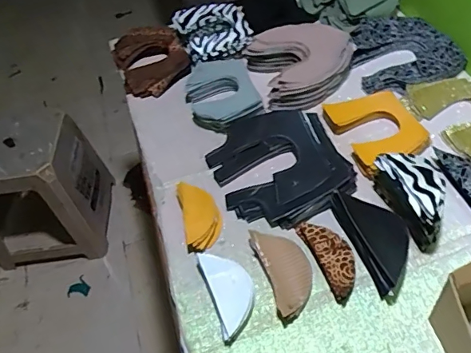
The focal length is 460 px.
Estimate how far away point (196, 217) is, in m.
0.670
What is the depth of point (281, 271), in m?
0.590
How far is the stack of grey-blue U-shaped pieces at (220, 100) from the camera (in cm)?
83.3
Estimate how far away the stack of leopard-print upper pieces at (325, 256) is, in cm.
61.5
